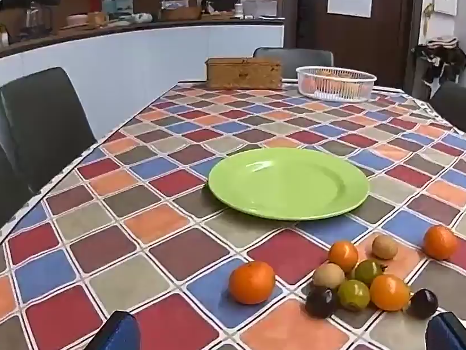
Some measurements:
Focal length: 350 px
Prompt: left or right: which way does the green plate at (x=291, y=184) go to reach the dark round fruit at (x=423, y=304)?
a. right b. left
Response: a. right

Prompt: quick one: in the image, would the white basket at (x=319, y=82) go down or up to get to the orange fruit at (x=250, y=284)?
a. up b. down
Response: b. down

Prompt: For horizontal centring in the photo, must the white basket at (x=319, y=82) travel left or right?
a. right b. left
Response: b. left

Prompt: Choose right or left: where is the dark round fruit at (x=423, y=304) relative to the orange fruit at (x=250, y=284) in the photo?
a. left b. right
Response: b. right

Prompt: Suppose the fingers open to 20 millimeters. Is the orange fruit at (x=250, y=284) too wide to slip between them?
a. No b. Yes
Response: b. Yes

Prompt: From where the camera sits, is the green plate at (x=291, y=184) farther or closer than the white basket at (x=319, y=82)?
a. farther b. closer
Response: b. closer

